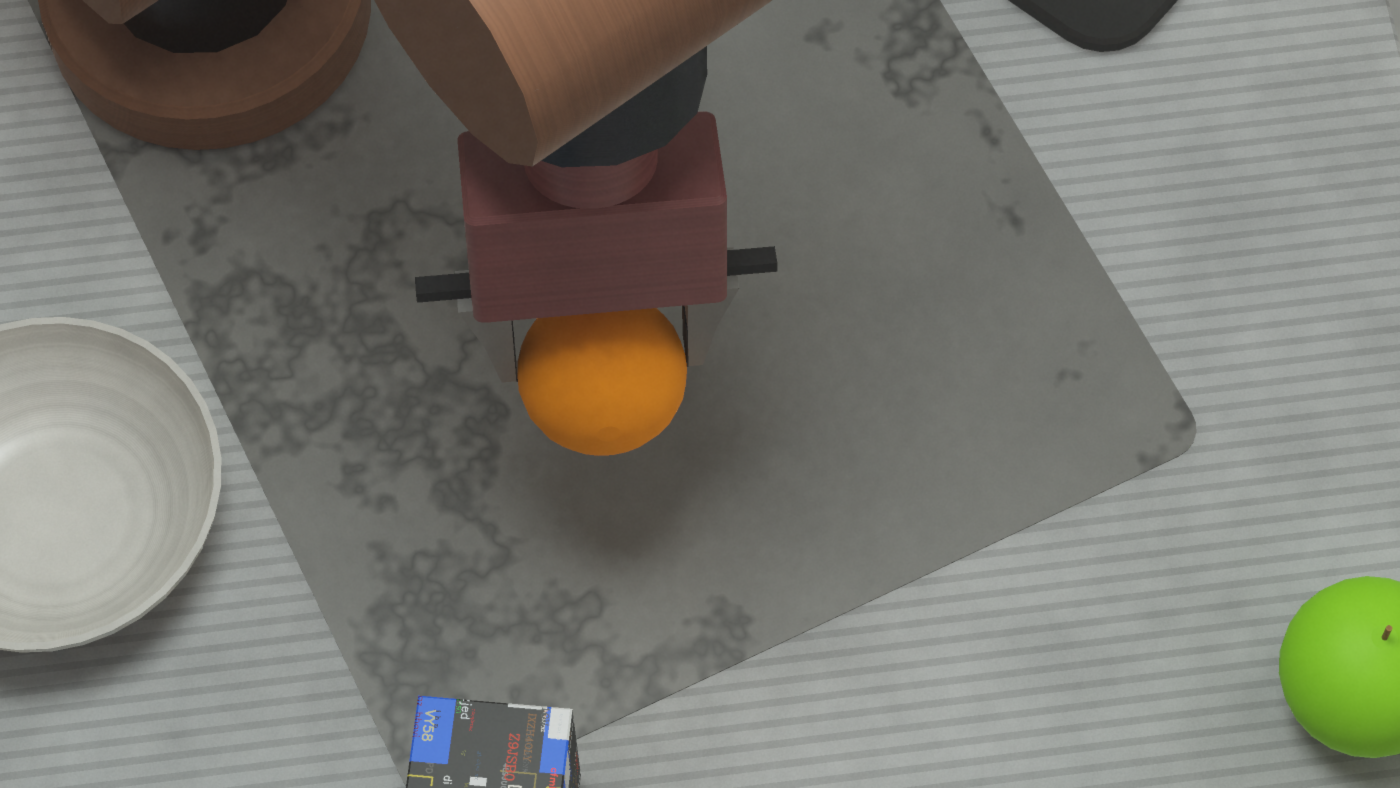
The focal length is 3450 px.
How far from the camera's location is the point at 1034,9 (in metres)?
1.513

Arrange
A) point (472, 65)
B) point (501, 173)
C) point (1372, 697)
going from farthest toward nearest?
point (1372, 697) > point (501, 173) > point (472, 65)

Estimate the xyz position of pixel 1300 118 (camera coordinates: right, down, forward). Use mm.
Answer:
(261, -120, 1500)

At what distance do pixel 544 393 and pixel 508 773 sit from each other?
0.143m

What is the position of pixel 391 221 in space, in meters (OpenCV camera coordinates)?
(-0.132, -0.074, 1.482)

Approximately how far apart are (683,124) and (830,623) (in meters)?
0.295

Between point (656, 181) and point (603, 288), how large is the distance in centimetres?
4.9

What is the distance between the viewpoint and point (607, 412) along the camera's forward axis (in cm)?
129.4

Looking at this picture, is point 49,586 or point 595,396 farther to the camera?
point 49,586

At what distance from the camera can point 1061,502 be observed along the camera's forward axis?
1.425 m

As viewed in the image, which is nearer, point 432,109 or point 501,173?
point 501,173

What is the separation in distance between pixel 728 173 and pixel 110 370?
0.277m

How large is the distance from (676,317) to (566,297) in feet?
0.689

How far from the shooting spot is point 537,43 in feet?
3.569

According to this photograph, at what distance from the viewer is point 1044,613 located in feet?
4.610

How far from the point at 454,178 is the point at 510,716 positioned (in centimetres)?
28.7

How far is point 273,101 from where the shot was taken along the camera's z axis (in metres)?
1.473

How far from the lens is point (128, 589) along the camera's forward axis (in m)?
1.403

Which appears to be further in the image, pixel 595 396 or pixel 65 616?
pixel 65 616

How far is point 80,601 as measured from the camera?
140.6cm

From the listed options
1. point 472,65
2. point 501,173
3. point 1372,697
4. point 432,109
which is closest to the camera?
point 472,65

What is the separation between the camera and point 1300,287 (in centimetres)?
146.6

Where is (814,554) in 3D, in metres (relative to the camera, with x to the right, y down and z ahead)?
(0.047, 0.066, 1.416)
